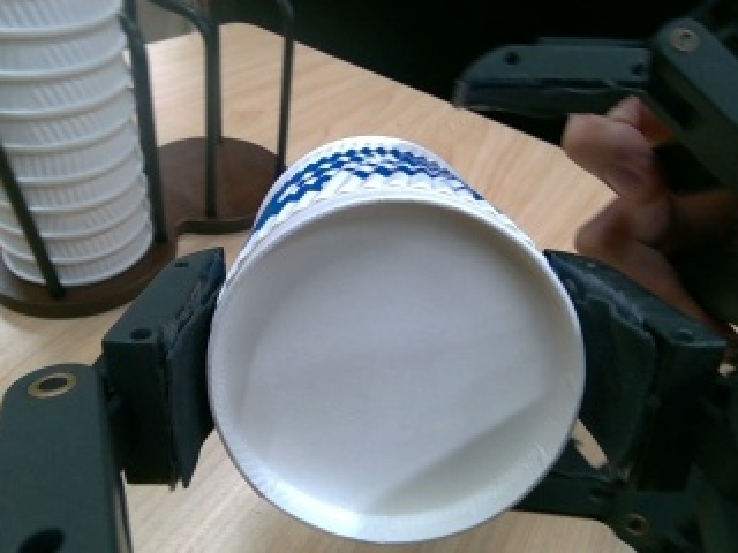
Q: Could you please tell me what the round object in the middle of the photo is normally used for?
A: Holding drinks
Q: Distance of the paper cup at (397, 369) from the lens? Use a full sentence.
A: The distance between the camera and the paper cup at (397, 369) comes out to 8.4 centimeters.
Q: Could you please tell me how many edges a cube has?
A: A cube has twelve edges.
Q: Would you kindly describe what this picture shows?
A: A dark gripper holds a white paper cup with a blue pattern above a wooden table, with a rack of stacked white ribbed items at the left and a hand at the right.
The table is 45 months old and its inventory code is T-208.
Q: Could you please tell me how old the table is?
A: The table is 45 months old.
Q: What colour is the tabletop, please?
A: Light wood brown
